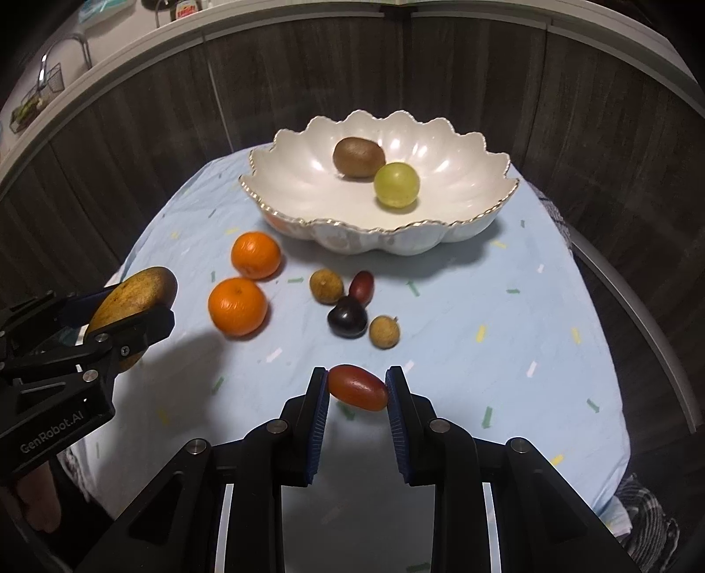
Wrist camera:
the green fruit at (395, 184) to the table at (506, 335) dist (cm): 17
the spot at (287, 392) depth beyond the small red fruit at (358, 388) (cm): 7
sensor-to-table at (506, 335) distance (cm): 18
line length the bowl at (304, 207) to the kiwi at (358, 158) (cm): 9
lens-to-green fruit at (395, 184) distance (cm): 24
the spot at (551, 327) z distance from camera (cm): 18
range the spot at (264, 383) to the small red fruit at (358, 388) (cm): 10
